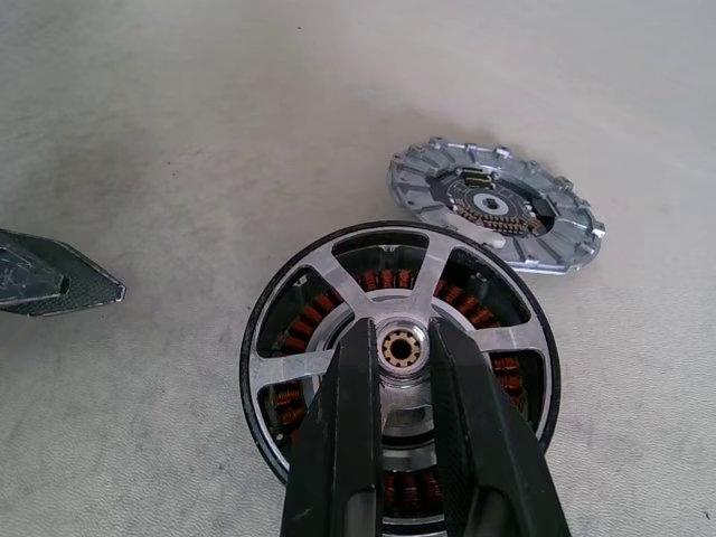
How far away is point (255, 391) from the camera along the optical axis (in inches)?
4.09

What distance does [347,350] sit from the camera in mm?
85

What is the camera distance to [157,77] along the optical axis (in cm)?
27.3

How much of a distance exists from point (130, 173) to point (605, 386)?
0.747 ft

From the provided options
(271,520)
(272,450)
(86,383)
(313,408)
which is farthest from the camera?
(86,383)

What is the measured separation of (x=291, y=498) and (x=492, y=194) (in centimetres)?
16.3

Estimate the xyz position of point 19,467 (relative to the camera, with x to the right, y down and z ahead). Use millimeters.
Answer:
(-105, 63, 138)

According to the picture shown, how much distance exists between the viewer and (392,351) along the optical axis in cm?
10.2

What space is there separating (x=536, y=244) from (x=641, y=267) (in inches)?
2.17

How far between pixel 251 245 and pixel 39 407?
9.5cm

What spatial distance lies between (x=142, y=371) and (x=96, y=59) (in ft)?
0.772

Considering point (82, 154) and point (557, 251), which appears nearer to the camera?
point (557, 251)

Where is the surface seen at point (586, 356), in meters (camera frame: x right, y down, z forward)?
(0.086, 0.032, 0.160)

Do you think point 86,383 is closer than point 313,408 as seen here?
No

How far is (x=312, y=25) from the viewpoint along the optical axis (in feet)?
1.020

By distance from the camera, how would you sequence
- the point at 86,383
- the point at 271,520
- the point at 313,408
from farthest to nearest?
the point at 86,383 > the point at 271,520 > the point at 313,408

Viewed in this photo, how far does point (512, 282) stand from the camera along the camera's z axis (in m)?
0.116

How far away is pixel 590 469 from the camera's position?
0.451 ft

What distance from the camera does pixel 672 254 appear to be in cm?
18.6

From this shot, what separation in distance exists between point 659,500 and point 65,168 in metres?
0.282

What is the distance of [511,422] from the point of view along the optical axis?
6.9cm

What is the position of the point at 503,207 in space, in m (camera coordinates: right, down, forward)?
(0.065, -0.025, 0.187)

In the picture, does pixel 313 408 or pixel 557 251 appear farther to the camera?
pixel 557 251
